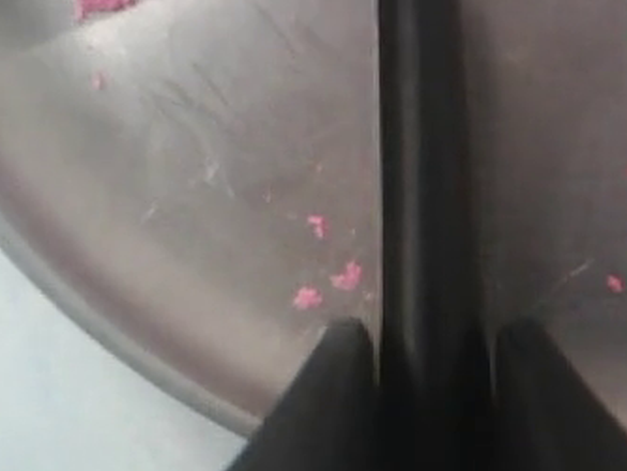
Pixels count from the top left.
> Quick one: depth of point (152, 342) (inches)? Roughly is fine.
6
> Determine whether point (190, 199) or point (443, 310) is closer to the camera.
point (443, 310)
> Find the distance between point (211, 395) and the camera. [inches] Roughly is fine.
6
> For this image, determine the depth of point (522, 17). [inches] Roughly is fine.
6
